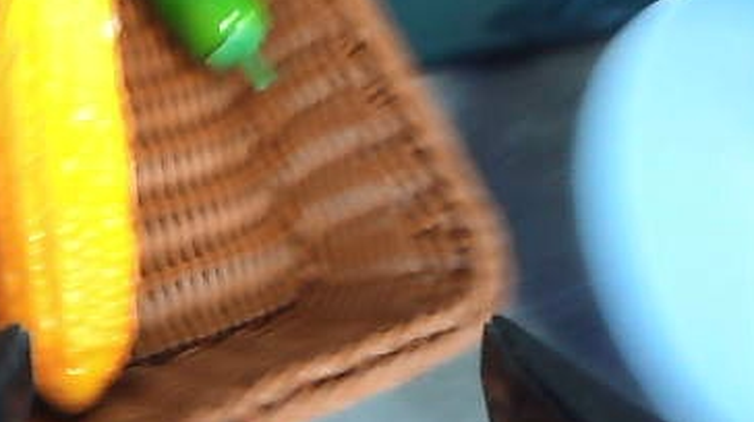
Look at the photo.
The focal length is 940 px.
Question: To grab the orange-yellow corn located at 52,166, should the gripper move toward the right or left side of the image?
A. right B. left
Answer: B.

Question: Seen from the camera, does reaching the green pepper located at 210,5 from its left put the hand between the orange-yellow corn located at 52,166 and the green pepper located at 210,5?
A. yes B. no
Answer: A.

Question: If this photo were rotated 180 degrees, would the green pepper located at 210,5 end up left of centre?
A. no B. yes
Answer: A.

